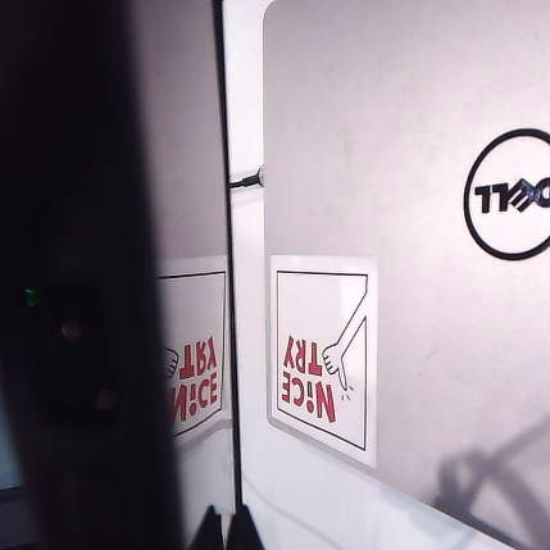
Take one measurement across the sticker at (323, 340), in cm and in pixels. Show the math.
Physical size: about 9.0 cm
Endpoints: (323, 257), (323, 442)
Apparent size = 442 - 257 = 185 px
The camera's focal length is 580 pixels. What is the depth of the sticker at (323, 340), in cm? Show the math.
Distance = focal length * physical size / apparent size = 580 * 9.0 / 185 = 28.2 cm
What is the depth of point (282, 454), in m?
0.359
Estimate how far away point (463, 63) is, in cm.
19.7
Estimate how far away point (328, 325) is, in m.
0.274
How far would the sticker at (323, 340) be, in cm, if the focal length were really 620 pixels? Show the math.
Distance = focal length * physical size / apparent size = 620 * 9.0 / 185 = 30.2 cm
